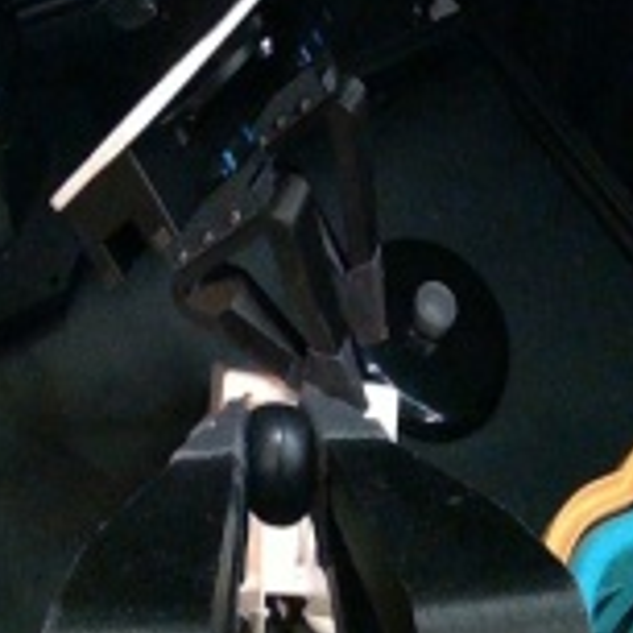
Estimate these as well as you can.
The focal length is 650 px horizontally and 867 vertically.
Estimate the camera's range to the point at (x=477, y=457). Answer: Approximately 40.7 centimetres.
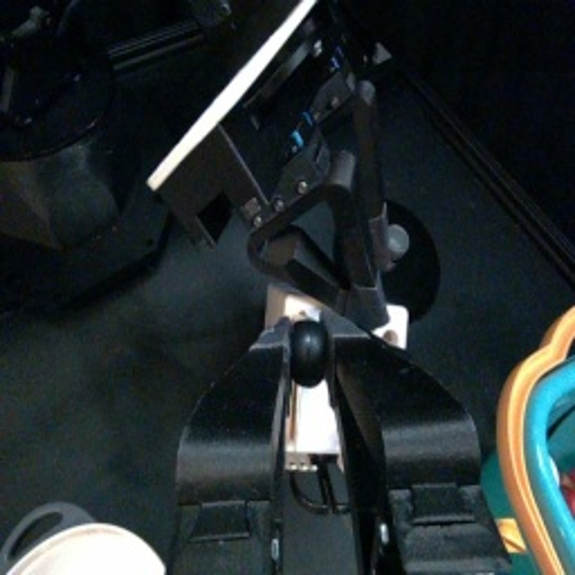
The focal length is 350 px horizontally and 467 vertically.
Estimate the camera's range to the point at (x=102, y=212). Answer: Approximately 35.1 centimetres.
